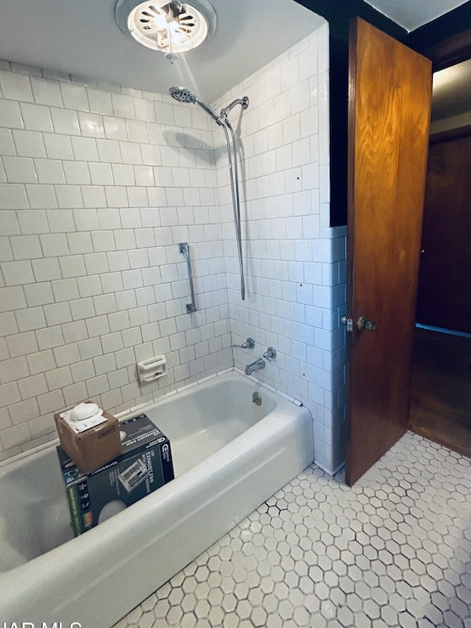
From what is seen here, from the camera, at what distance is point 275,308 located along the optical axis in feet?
5.75

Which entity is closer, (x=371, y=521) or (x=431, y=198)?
(x=371, y=521)

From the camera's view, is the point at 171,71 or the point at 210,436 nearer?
the point at 171,71

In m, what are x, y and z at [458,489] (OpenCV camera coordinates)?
(1.15, 0.90, 1.50)

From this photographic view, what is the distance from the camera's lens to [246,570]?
4.17 feet

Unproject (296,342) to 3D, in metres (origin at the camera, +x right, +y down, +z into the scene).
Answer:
(0.35, 0.16, 1.67)

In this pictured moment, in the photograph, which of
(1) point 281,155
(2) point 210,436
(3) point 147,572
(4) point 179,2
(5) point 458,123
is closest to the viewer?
(4) point 179,2

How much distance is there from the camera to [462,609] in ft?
3.46

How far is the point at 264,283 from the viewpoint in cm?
179

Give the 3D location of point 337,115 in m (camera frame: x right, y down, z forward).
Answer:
(0.46, -0.89, 1.26)

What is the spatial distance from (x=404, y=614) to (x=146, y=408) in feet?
4.90

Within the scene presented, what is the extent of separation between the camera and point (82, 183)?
151 cm

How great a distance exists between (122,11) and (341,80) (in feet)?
2.97

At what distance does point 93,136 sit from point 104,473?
160cm

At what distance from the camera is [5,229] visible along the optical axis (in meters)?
1.36

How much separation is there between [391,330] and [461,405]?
112 centimetres

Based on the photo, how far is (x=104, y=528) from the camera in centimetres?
115

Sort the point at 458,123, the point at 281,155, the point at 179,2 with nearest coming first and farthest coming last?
the point at 179,2, the point at 281,155, the point at 458,123

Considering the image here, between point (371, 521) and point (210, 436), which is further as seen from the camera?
point (210, 436)

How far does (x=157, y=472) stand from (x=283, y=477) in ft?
2.17

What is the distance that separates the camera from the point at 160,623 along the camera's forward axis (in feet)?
3.77

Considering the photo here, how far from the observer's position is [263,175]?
5.24 ft

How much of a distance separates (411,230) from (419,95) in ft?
2.11
